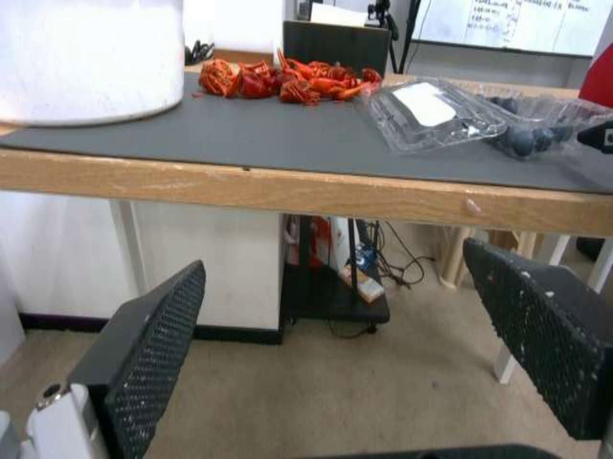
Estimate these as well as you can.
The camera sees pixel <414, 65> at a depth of 274.9 cm.
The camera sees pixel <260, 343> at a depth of 114.7 cm.
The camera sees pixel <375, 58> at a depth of 67.3 cm.
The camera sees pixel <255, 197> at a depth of 23.1 cm.
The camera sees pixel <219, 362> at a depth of 107.4 cm.
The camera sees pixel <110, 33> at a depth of 25.0 cm.
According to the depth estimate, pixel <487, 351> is 120.9 cm from the camera.
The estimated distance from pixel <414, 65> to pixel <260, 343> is 242.1 cm.
